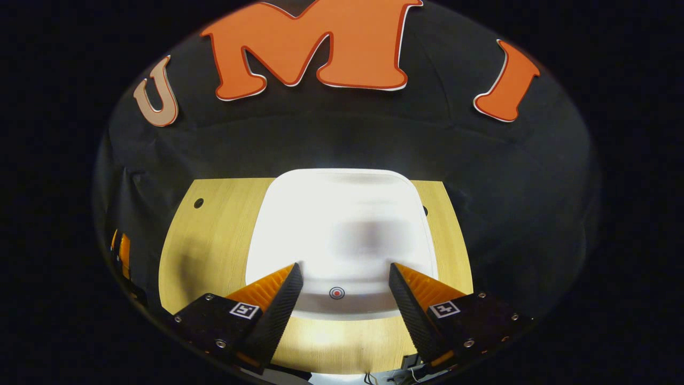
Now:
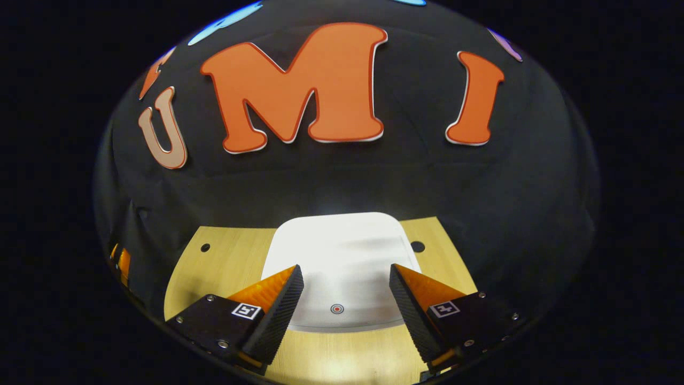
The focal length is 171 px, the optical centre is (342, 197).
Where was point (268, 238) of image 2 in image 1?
[264, 188]
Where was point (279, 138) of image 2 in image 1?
[281, 81]
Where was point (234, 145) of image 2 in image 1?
[228, 92]
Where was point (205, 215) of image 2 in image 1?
[199, 167]
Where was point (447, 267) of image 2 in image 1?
[447, 238]
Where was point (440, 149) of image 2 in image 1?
[464, 114]
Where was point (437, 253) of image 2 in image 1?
[439, 221]
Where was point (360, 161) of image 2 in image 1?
[375, 112]
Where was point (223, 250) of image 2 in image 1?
[216, 204]
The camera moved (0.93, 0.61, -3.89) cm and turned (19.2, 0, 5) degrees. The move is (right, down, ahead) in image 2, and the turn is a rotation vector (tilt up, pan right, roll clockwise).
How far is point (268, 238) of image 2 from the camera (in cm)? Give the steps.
Same point in image 1: (264, 188)
Lens distortion: too large to triangulate
Estimated depth: about 56.0 cm
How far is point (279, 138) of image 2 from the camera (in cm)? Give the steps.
Same point in image 1: (281, 81)
Lens distortion: too large to triangulate
Estimated depth: about 30.2 cm
